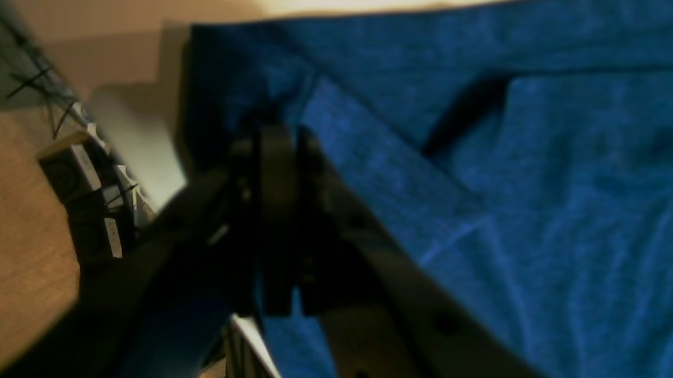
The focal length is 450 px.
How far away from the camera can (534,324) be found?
0.195m

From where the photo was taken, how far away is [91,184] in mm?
737

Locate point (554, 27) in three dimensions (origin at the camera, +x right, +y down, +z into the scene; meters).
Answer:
(0.074, -0.056, 0.165)

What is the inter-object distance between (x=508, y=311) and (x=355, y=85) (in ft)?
0.359

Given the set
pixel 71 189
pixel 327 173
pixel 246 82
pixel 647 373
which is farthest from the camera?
pixel 71 189

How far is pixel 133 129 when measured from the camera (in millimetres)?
130

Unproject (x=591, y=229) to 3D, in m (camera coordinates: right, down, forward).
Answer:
(0.098, 0.016, 0.191)

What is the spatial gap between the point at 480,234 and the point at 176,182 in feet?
0.367

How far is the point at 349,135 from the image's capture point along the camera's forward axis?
0.153m

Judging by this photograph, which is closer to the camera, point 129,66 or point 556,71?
point 129,66

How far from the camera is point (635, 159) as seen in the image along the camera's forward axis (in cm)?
18.6

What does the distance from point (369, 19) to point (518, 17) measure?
0.053 m

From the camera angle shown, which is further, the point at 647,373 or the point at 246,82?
the point at 647,373

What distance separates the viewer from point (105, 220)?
75.9 centimetres

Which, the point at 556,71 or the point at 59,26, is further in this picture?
the point at 556,71

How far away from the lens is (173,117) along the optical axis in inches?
5.21

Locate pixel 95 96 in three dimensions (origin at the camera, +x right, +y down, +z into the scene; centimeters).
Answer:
(-7.2, -2.8, 12.4)

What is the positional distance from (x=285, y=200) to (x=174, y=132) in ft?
0.181

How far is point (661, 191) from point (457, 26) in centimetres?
11.0

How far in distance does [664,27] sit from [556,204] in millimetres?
73

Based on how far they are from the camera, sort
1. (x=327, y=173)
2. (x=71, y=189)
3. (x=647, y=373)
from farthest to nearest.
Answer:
(x=71, y=189) > (x=647, y=373) > (x=327, y=173)

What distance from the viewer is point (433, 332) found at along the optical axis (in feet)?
0.210

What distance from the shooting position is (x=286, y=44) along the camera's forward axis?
13.9cm
